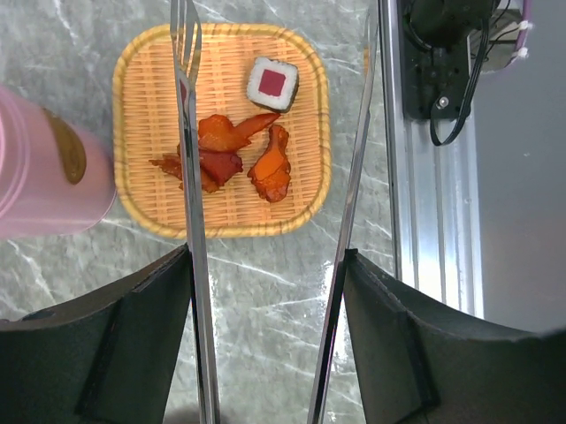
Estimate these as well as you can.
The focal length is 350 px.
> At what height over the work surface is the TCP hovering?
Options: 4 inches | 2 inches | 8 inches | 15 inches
8 inches
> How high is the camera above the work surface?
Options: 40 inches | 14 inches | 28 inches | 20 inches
14 inches
